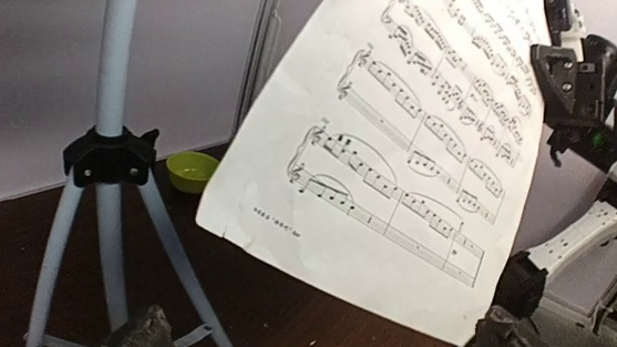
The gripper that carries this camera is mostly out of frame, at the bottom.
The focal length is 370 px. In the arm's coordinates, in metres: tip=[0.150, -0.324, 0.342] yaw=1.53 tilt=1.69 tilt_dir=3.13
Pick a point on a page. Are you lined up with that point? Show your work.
Page: at (373, 175)
Where the gripper would land if lowered vertically: below the image
Gap right in the image ~ 0.020 m
Gap up in the image ~ 0.092 m
Image right, in the arm's axes = (cos(yaw), sin(yaw)) = (cos(1.53), sin(1.53)) = (0.041, 0.999)
Image up, in the arm's axes = (-sin(yaw), cos(yaw)) = (-0.999, 0.041)
Move = gap right * image right + gap up * image up = 0.020 * (0.041, 0.999) + 0.092 * (-0.999, 0.041) = (-0.091, 0.024) m
Target = tip + move = (0.150, -0.324) + (-0.091, 0.024) = (0.059, -0.300) m
Distance to move = sqrt((-0.091)**2 + 0.024**2) = 0.094 m
Lined up (within 0.02 m)? 0.094 >= 0.02, so no
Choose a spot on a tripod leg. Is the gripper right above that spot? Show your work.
Tripod leg: at (150, 190)
Where the gripper would land if lowered vertically: below the image
Gap right in the image ~ -0.105 m
Gap up in the image ~ 0.137 m
Image right, in the arm's axes = (cos(yaw), sin(yaw)) = (cos(1.53), sin(1.53)) = (0.041, 0.999)
Image up, in the arm's axes = (-sin(yaw), cos(yaw)) = (-0.999, 0.041)
Move = gap right * image right + gap up * image up = -0.105 * (0.041, 0.999) + 0.137 * (-0.999, 0.041) = (-0.141, -0.099) m
Target = tip + move = (0.150, -0.324) + (-0.141, -0.099) = (0.009, -0.423) m
Distance to move = sqrt((-0.141)**2 + (-0.099)**2) = 0.172 m
Lined up (within 0.02 m)? 0.172 >= 0.02, so no
